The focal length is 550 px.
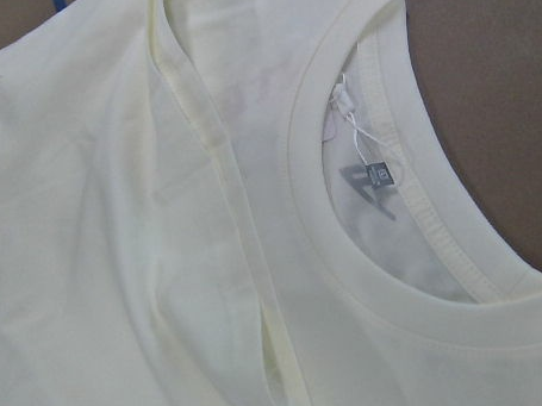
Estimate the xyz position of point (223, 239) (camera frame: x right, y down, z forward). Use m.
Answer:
(-0.027, 0.021, 0.316)

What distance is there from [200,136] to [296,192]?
7.6 cm

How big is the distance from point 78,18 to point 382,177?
26.8cm

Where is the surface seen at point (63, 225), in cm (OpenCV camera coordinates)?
(-14.0, 1.5, 37.9)

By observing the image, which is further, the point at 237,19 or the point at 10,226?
the point at 10,226

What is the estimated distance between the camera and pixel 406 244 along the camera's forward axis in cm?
26.9

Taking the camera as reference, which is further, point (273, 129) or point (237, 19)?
point (237, 19)

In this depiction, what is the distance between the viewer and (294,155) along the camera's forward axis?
0.297 meters

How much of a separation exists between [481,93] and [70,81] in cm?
28.4

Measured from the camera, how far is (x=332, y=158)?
0.283 meters

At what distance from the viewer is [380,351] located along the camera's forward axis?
0.268 metres

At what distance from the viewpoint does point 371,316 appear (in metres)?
0.273

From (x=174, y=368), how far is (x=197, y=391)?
2.0 cm

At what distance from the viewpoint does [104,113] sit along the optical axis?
0.380m

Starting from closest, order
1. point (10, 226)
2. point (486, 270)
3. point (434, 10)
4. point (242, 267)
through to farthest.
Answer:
1. point (486, 270)
2. point (434, 10)
3. point (242, 267)
4. point (10, 226)

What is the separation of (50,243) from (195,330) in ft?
0.433

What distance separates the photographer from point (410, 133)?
0.875 ft

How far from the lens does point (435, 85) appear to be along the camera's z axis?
0.902 feet

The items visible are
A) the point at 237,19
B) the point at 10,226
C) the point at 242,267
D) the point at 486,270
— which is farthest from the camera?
the point at 10,226

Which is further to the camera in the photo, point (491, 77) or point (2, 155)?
point (2, 155)

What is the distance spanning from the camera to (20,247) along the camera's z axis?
0.395m

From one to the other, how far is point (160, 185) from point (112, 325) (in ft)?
0.306

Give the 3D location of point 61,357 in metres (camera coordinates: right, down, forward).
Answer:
(-0.136, 0.101, 0.364)
